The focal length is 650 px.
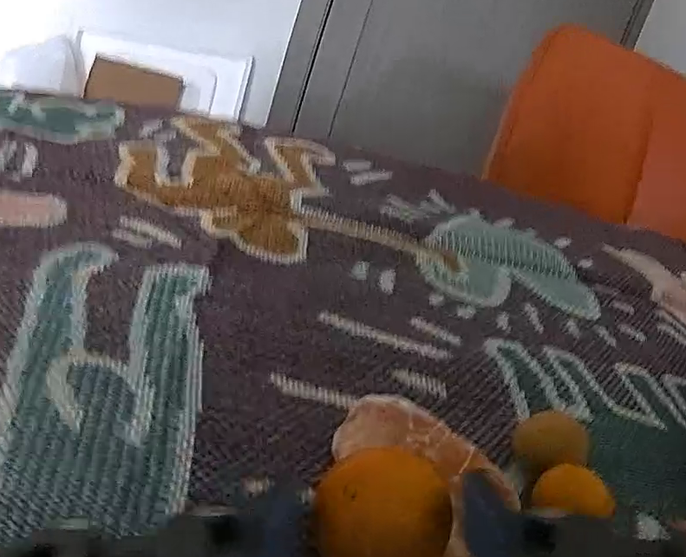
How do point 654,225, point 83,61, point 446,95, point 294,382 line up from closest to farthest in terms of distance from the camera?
1. point 294,382
2. point 654,225
3. point 83,61
4. point 446,95

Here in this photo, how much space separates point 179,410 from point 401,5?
154.3 cm

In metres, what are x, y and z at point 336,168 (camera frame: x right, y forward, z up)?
(-0.005, 0.429, 0.074)

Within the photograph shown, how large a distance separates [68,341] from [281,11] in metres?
1.492

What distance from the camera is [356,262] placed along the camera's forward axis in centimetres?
31.9

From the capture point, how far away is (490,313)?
0.315 metres

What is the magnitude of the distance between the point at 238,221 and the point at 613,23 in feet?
5.403

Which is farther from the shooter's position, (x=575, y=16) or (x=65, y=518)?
(x=575, y=16)

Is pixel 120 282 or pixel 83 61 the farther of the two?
pixel 83 61

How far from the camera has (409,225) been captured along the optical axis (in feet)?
1.208

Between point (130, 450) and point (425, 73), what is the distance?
62.82 inches

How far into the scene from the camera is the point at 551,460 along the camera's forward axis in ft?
0.688

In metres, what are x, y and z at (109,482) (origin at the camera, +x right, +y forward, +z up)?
(-0.065, 0.165, -0.055)

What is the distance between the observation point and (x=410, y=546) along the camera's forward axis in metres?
0.148

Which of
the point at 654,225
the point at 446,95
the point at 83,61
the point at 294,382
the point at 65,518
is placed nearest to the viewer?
the point at 65,518

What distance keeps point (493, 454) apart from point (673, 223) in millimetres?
697

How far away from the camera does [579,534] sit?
0.089 m

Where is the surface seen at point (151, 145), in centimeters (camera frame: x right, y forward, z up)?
(-11.5, 37.2, 8.1)

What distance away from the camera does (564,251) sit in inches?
15.52

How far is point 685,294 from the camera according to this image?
41.4 cm

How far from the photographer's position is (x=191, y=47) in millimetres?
1547

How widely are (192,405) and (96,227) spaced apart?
0.120 metres

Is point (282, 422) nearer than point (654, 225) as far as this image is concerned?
Yes
